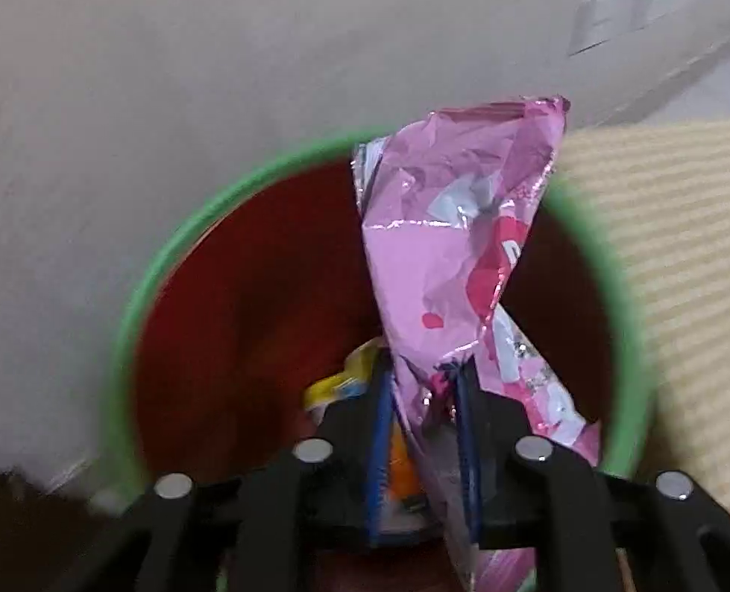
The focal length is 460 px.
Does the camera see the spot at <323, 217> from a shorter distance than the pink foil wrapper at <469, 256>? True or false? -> false
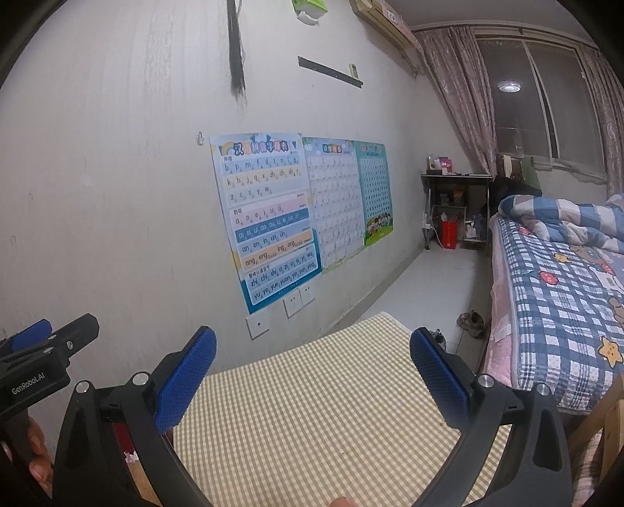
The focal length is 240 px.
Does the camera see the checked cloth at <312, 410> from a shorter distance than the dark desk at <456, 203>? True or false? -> true
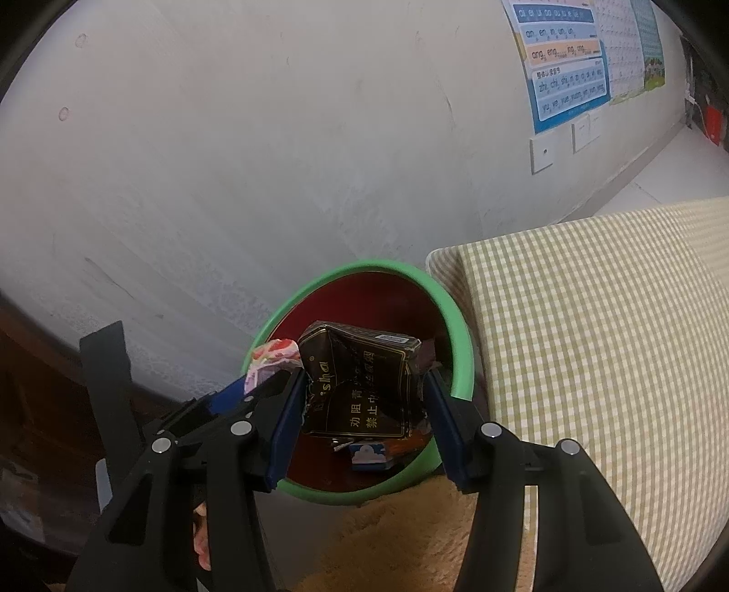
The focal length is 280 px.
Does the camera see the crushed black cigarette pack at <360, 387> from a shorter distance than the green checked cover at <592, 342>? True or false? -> true
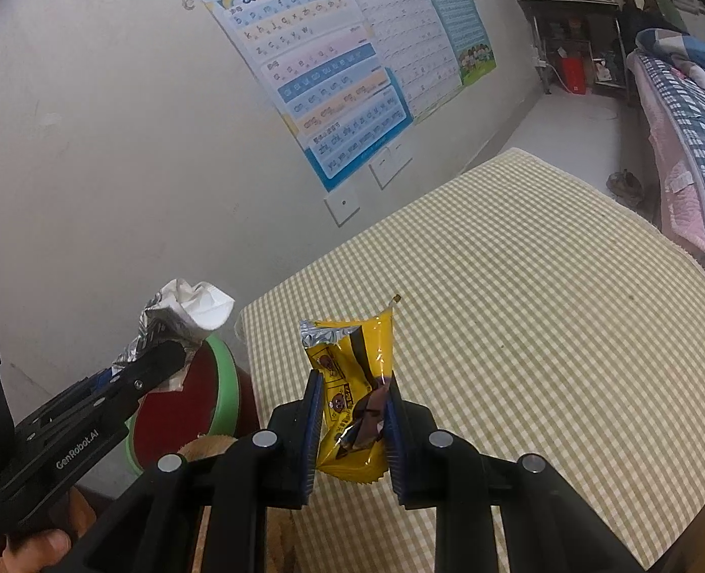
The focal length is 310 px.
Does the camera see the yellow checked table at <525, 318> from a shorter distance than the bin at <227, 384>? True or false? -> true
